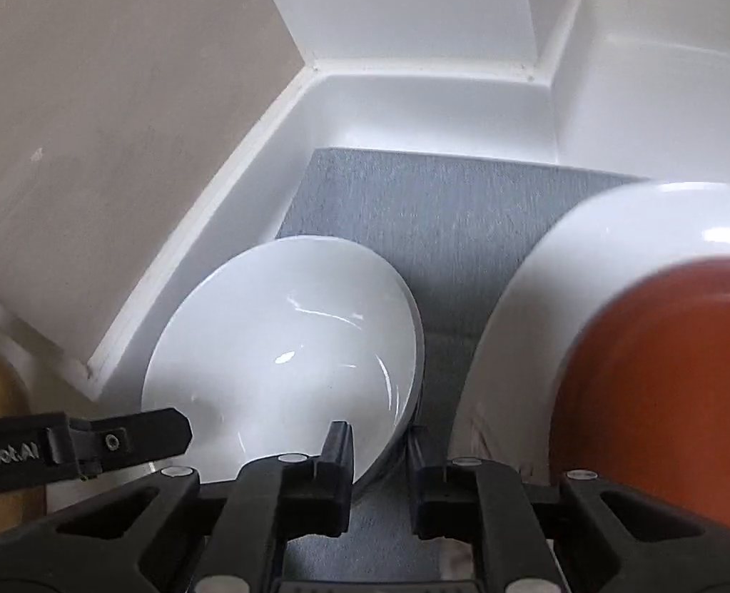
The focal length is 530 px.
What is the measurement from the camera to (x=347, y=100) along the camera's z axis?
316 millimetres

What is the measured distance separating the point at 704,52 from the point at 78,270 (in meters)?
0.41

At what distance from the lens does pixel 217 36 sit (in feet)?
0.83

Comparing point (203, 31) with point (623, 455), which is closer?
point (623, 455)

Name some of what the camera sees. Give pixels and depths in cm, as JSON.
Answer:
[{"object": "large white plate", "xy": [546, 287], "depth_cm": 20.3}]

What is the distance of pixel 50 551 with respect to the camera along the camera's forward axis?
5.6 cm

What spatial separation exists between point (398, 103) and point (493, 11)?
86 millimetres

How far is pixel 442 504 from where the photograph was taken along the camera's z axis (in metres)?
0.09

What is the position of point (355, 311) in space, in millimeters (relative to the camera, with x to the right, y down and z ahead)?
(-3, 5, 187)

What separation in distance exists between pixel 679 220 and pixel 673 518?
16.9 cm

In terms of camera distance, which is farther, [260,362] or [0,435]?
[260,362]

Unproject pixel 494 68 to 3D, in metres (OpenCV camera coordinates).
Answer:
(0.069, -0.123, 0.260)

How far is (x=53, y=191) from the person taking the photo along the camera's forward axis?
0.662 feet

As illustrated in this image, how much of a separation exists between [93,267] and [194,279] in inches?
2.23

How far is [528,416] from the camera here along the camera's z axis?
0.19 m

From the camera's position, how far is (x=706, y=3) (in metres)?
0.26

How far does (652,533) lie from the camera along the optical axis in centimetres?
6.7

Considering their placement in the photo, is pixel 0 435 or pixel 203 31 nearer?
pixel 0 435
